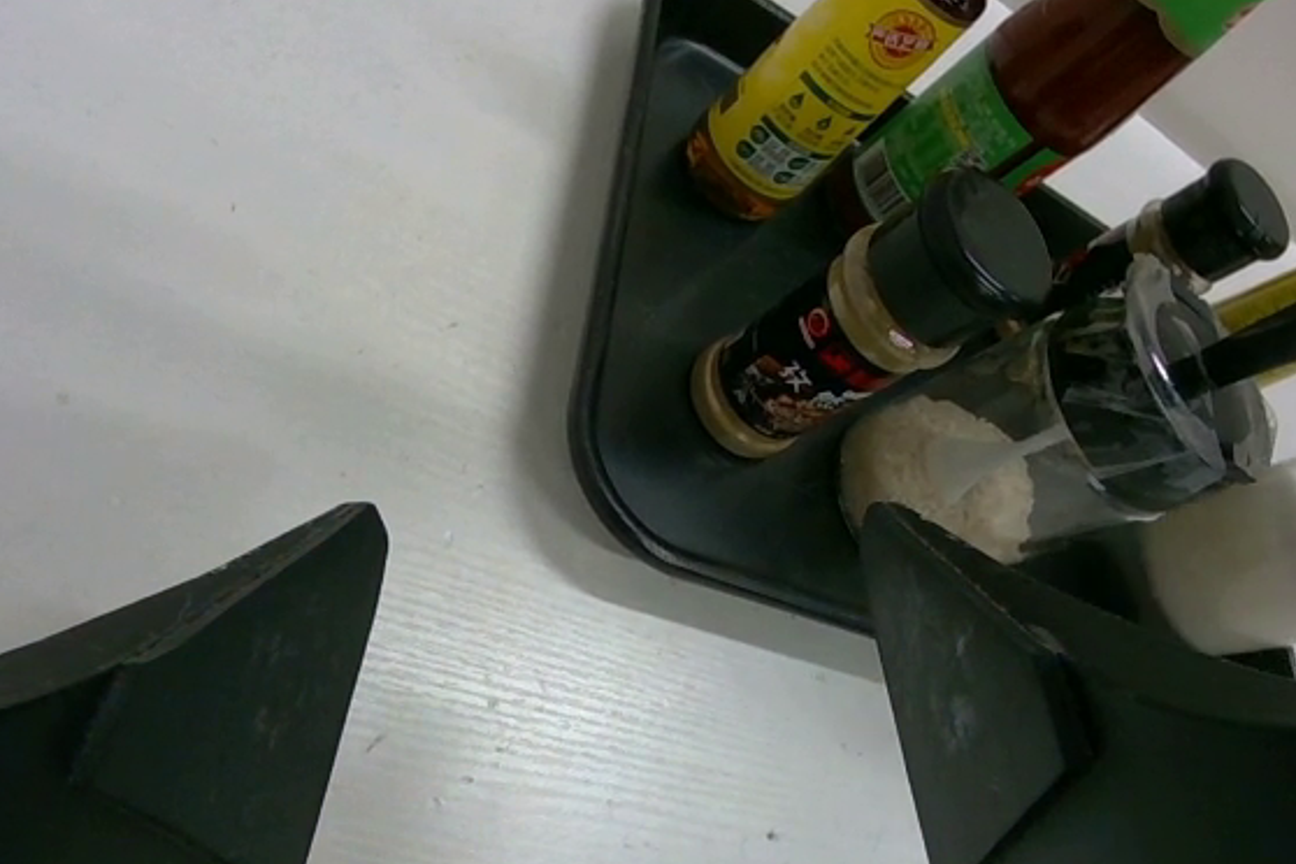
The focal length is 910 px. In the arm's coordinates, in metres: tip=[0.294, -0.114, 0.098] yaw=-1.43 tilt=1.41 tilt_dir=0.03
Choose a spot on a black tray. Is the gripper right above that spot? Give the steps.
Black tray: pixel (753, 528)
Where the gripper would land: (426, 642)
Offset right in the picture ≈ 0.098 m
Offset up in the picture ≈ 0.049 m
Picture right, in the arm's axes = (cos(yaw), sin(yaw)) = (cos(-1.43), sin(-1.43)) = (0.140, -0.990)
Picture up, in the arm's axes = (-sin(yaw), cos(yaw)) = (0.990, 0.140)
Move = offset right × picture right + offset up × picture up = 0.098 × (0.140, -0.990) + 0.049 × (0.990, 0.140) = (0.062, -0.090) m
Target = tip + move = (0.294, -0.114) + (0.062, -0.090) = (0.356, -0.204) m
Length of the move = √(0.062² + (-0.090)²) = 0.109 m
Lined up (within 0.02 m)? 0.109 ≥ 0.02, so no
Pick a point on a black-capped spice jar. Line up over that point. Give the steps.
Black-capped spice jar: pixel (925, 282)
Where the gripper would land: (426, 642)
Offset right in the picture ≈ 0.076 m
Offset up in the picture ≈ 0.074 m
Picture right, in the arm's axes = (cos(yaw), sin(yaw)) = (cos(-1.43), sin(-1.43)) = (0.140, -0.990)
Picture up, in the arm's axes = (-sin(yaw), cos(yaw)) = (0.990, 0.140)
Move = offset right × picture right + offset up × picture up = 0.076 × (0.140, -0.990) + 0.074 × (0.990, 0.140) = (0.084, -0.065) m
Target = tip + move = (0.294, -0.114) + (0.084, -0.065) = (0.378, -0.179) m
Length of the move = √(0.084² + (-0.065)²) = 0.106 m
Lined up to begin with (within 0.02 m)? 0.106 ≥ 0.02, so no
